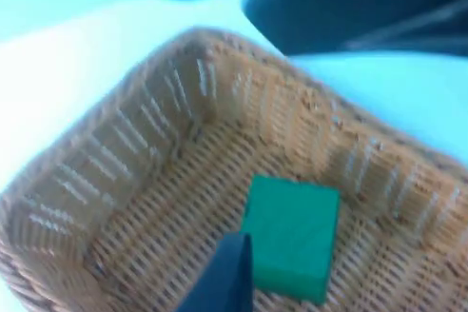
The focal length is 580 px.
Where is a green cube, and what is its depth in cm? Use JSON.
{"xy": [290, 216], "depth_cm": 31.0}
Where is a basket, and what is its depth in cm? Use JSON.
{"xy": [103, 234], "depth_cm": 36.7}
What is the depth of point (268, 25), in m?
0.151
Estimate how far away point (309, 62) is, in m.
0.441
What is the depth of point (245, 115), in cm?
39.4
